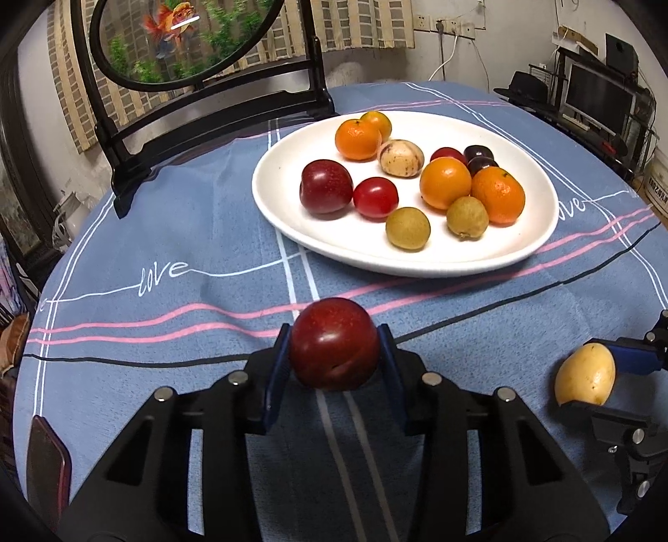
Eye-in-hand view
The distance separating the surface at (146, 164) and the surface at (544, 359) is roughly 51.2 cm.
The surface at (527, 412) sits 5.2 cm from the camera.
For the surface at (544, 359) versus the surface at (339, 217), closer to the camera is the surface at (544, 359).
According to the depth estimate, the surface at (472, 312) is 12.6 cm from the camera.
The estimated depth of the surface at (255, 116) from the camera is 32.5 cm.
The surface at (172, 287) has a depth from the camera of 15.8 cm.
